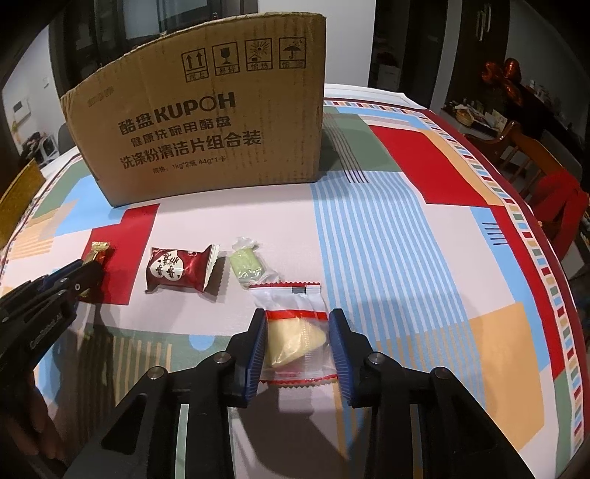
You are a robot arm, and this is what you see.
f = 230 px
what is distance of the spot at pixel <267, 94> to the camera
No need to be exact.
Answer:
Roughly 127 millimeters from the viewpoint.
what is distance of the spot at pixel <189, 108> to the camera
No need to be exact.
Answer:
Roughly 126 millimeters from the viewpoint.
what is distance of the spot at pixel <461, 114> to the camera
No need to be exact.
Answer:
Roughly 1339 millimeters from the viewpoint.
what is distance of the spot at pixel <278, 232> to the camera
No need to be exact.
Answer:
Roughly 168 millimeters from the viewpoint.
what is distance of the spot at pixel <441, 335> to the camera
No need to be exact.
Answer:
Roughly 119 millimeters from the viewpoint.
